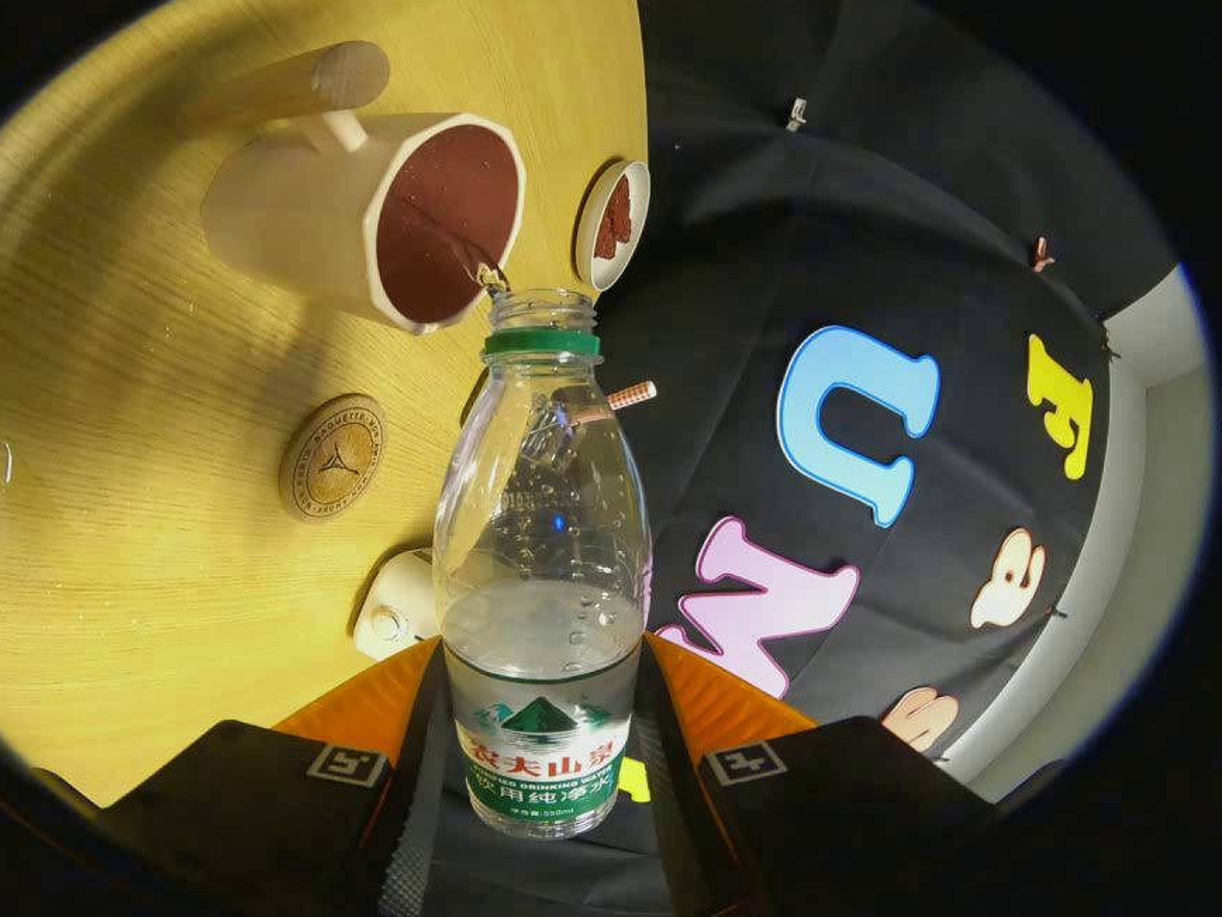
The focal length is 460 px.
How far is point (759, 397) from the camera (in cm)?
63.5
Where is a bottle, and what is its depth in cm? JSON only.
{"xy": [539, 510], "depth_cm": 10.2}
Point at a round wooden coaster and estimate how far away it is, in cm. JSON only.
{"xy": [339, 443], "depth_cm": 26.4}
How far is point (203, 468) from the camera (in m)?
0.176
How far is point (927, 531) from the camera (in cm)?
56.2
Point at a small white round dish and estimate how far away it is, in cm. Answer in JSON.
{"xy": [596, 266], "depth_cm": 54.5}
